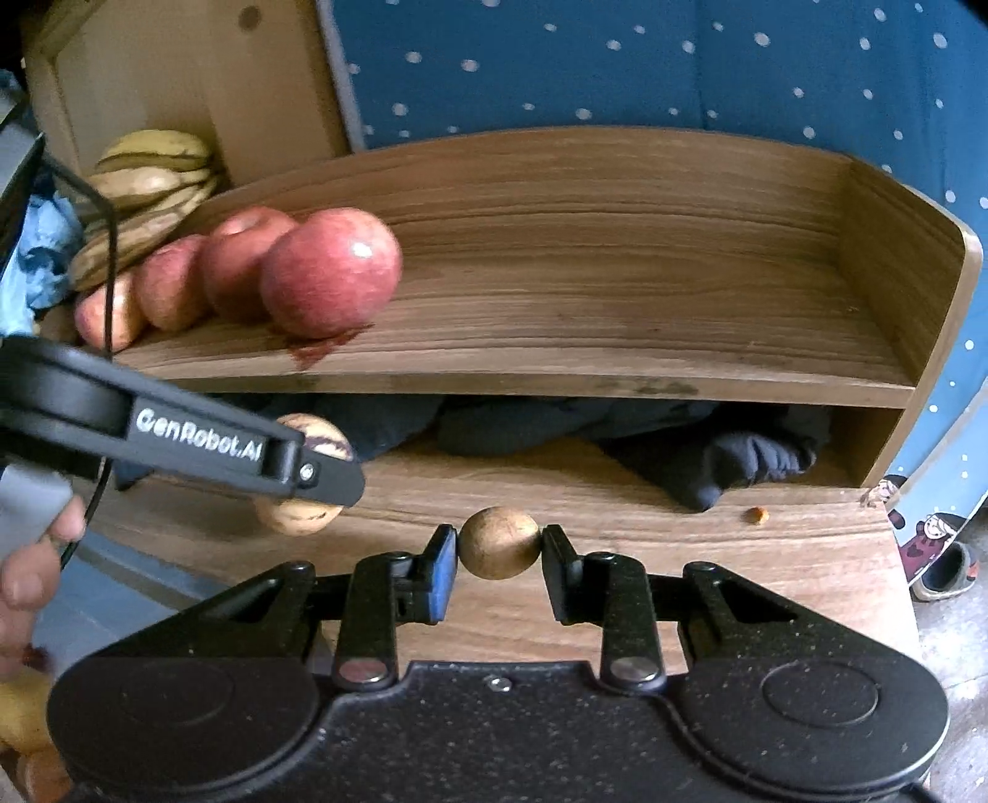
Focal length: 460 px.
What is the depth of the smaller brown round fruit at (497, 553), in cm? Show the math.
Actual size ≈ 2.3 cm
Edge pixels: (495, 580), (503, 506)
Apparent size = √((503 − 495)² + (580 − 506)²) = 74 px
Depth = focal length × actual size ÷ apparent size = 460 × 2.3 ÷ 74 = 14.3 cm
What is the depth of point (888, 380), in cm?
13.9
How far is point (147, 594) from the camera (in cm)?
18.6
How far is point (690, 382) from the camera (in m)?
0.160
